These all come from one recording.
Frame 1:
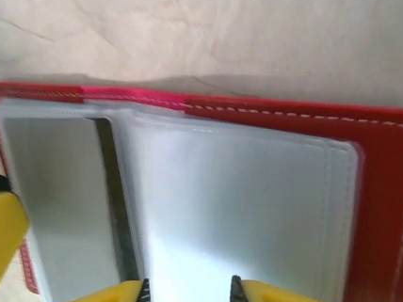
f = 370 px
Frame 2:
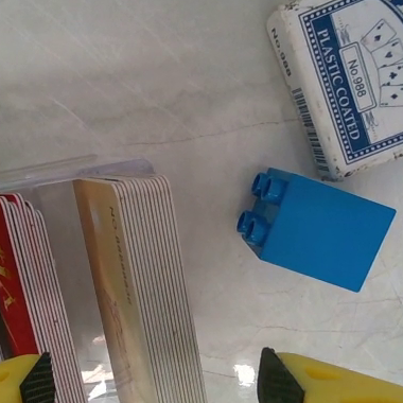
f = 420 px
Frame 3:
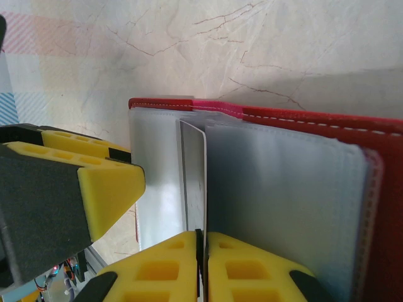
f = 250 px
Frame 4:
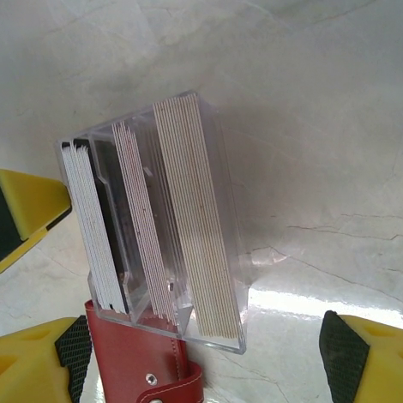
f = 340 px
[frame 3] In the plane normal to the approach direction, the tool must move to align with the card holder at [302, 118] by 3.2cm to the right and 4.6cm up.
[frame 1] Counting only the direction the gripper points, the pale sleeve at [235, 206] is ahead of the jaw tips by 1.8cm.
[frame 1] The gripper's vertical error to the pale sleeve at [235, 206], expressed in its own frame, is 1.6cm up.
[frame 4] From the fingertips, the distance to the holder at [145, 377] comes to 17.4cm.
